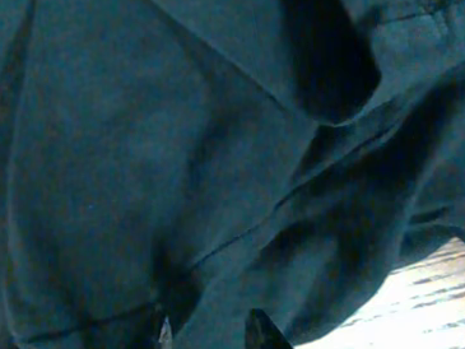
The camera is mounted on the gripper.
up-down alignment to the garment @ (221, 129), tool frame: Up: 33 millimetres.
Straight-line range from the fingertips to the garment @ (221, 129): 57 millimetres.
